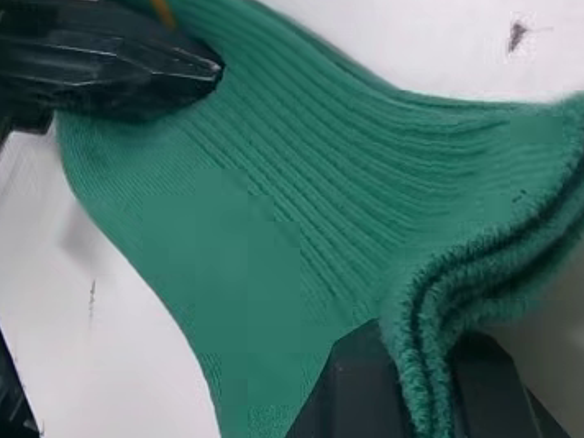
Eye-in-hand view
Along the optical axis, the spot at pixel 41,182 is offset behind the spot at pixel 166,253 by 12.1 centimeters.
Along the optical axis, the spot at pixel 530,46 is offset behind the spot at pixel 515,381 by 6.5 centimeters.
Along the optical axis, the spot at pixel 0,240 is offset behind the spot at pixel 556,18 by 17.3 centimeters.
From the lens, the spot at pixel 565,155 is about 8.2 centimeters away.
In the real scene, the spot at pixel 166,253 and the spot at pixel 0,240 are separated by 16.3 centimeters, point to point.
